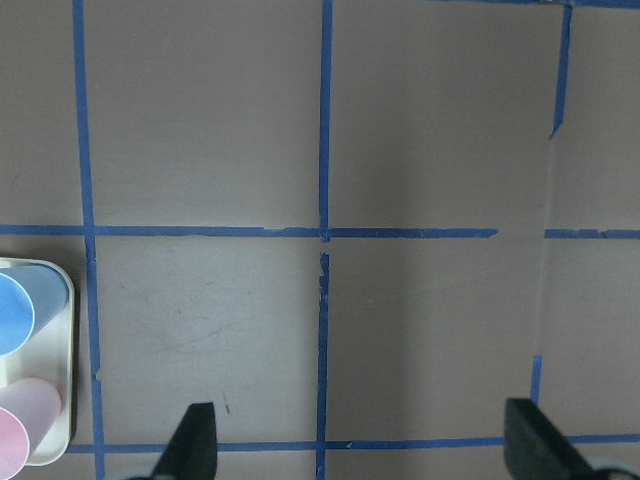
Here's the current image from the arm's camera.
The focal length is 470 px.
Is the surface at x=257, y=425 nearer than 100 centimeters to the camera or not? yes
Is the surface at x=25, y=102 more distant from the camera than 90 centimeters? no
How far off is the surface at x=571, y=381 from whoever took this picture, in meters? 0.532 meters from the camera.
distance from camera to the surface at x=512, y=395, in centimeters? The camera is 53.0 centimeters from the surface at x=512, y=395.
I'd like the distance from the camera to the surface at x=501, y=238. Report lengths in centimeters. 50.5 centimeters or so.
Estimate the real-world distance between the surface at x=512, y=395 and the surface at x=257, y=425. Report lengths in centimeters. Looks like 28.6 centimeters.
